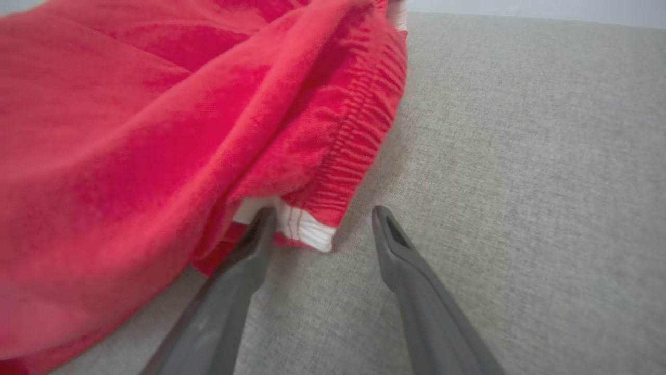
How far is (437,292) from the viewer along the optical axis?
0.216 ft

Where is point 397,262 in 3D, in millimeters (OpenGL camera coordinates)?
(19, -16, -77)

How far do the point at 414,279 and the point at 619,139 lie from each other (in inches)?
4.09

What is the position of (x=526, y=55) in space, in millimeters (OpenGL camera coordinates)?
(101, 80, -131)

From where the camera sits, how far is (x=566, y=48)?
0.422 ft

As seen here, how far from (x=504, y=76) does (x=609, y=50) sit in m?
0.059

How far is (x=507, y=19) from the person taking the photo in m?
0.158

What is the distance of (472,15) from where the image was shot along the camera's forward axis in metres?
0.169

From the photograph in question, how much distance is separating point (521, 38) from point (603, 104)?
0.064 m

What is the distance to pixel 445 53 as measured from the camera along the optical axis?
0.477 ft

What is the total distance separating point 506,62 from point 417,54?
4.8 cm

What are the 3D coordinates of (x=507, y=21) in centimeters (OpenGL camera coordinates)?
(10.9, 11.8, -15.7)

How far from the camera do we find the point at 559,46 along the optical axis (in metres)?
0.131

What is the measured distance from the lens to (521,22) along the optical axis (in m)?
0.153

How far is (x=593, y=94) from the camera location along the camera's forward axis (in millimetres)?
108

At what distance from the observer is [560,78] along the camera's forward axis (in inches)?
4.61

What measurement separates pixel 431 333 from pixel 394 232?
35 millimetres
